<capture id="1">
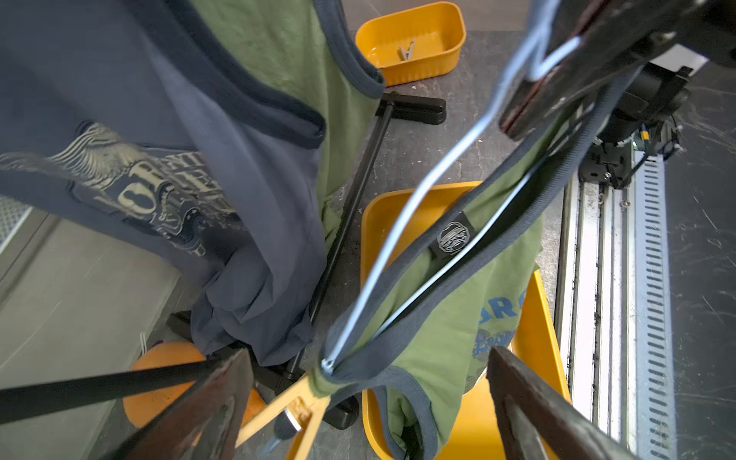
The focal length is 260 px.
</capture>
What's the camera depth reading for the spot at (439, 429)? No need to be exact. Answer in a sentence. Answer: From where the picture was taken, the spot at (439, 429) is about 23 cm away.
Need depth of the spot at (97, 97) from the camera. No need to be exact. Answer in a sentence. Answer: The z-distance from the camera to the spot at (97, 97) is 18 cm.
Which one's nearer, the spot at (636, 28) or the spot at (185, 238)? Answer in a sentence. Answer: Between the spot at (636, 28) and the spot at (185, 238), the one closer to the camera is the spot at (636, 28).
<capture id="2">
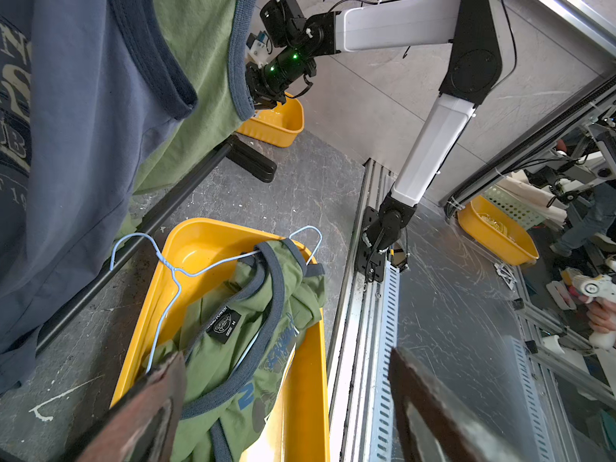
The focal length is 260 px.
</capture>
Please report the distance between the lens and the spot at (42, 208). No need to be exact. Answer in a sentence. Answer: The camera is separated from the spot at (42, 208) by 17 cm.
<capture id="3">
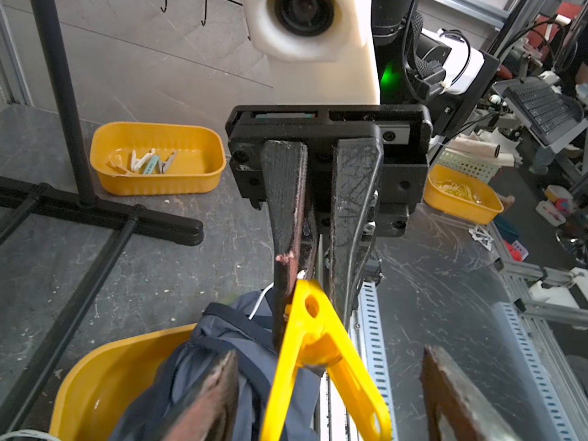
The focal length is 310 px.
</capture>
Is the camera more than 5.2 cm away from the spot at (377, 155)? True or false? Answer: true
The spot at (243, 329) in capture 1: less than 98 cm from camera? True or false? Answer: true
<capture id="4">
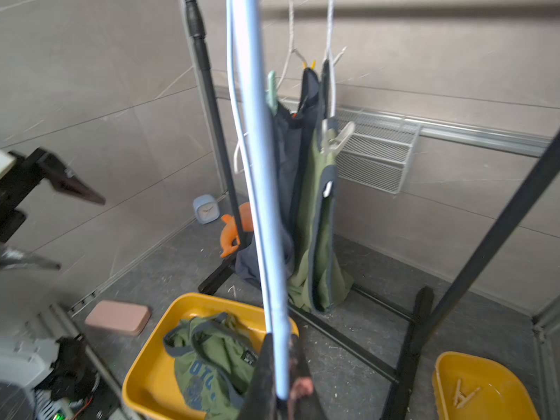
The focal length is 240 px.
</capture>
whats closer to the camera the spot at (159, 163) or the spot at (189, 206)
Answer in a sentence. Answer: Between the spot at (159, 163) and the spot at (189, 206), the one that comes first in depth is the spot at (159, 163).
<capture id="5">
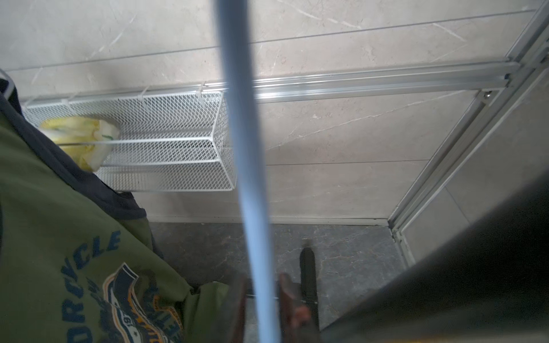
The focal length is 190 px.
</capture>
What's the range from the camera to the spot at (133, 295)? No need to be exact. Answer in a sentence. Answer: The camera sees the spot at (133, 295) at a depth of 30 cm.
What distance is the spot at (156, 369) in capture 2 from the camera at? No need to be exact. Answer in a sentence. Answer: The camera sees the spot at (156, 369) in capture 2 at a depth of 8 cm.
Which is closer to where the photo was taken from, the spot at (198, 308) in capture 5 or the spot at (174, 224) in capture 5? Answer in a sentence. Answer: Of the spot at (198, 308) in capture 5 and the spot at (174, 224) in capture 5, the one in front from the camera's view is the spot at (198, 308) in capture 5.
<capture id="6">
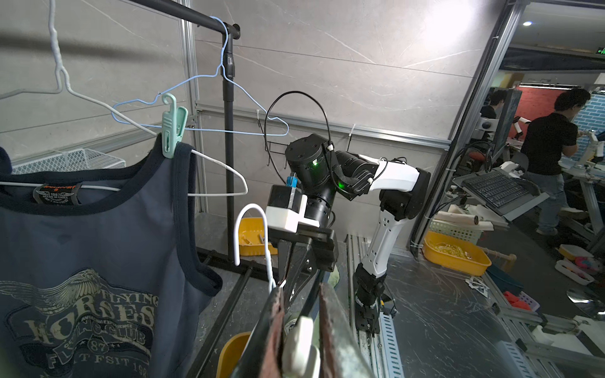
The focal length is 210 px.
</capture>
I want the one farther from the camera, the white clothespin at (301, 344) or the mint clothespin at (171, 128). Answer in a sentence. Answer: As for the white clothespin at (301, 344) and the mint clothespin at (171, 128), the farther away is the mint clothespin.
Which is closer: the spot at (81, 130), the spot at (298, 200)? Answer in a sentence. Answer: Checking the spot at (81, 130) against the spot at (298, 200), the one with less depth is the spot at (298, 200).
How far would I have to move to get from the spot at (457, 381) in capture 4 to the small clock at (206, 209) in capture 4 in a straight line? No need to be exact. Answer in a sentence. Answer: A straight line from the spot at (457, 381) in capture 4 to the small clock at (206, 209) in capture 4 would be 89 cm long.
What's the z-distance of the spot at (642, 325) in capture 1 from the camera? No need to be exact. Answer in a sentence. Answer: Looking through the camera, the spot at (642, 325) in capture 1 is about 36 cm away.
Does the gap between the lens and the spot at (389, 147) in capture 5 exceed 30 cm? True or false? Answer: true
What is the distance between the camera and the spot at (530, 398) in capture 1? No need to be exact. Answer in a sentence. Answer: Measured from the camera, the spot at (530, 398) in capture 1 is 7 cm away.
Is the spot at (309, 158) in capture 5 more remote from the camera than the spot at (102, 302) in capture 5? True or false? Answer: true
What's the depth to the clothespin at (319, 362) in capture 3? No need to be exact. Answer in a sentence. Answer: The z-distance from the camera to the clothespin at (319, 362) in capture 3 is 10 cm.
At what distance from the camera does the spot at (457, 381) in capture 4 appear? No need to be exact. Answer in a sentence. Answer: Measured from the camera, the spot at (457, 381) in capture 4 is 53 cm away.
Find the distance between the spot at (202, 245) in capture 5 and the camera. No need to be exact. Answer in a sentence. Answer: The depth of the spot at (202, 245) in capture 5 is 60 cm.
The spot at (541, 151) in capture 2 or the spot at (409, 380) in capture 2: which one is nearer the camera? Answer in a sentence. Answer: Measured from the camera, the closer of the spot at (541, 151) in capture 2 and the spot at (409, 380) in capture 2 is the spot at (409, 380) in capture 2.
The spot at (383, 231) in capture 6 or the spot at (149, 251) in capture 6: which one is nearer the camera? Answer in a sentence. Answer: Of the spot at (383, 231) in capture 6 and the spot at (149, 251) in capture 6, the camera is closer to the spot at (149, 251) in capture 6.
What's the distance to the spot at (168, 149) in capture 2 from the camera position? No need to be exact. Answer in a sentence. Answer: Measured from the camera, the spot at (168, 149) in capture 2 is 29 cm away.
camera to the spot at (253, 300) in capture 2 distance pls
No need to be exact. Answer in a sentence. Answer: The depth of the spot at (253, 300) in capture 2 is 33 cm.
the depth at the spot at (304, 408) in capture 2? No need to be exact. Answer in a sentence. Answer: The spot at (304, 408) in capture 2 appears at a camera distance of 36 cm.
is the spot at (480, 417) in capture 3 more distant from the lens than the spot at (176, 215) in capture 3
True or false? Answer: false
